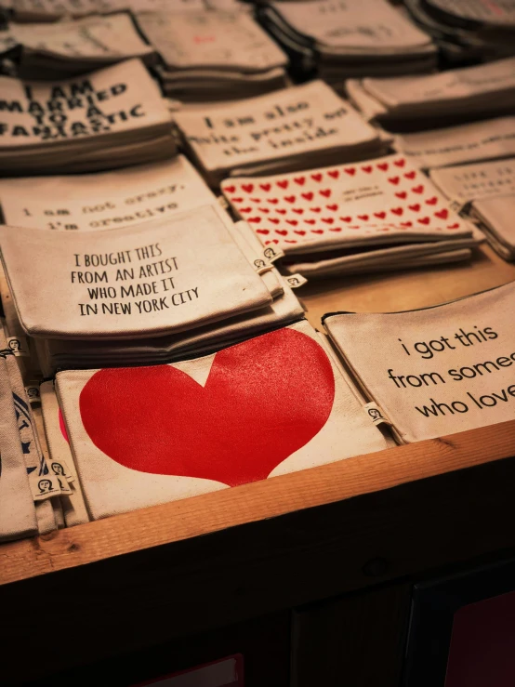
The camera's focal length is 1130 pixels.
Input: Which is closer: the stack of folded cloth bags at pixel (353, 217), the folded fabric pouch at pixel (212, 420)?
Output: The folded fabric pouch.
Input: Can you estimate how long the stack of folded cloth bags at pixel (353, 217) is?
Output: Approx. 219 mm.
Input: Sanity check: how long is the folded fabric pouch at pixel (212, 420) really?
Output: Approx. 206 mm.
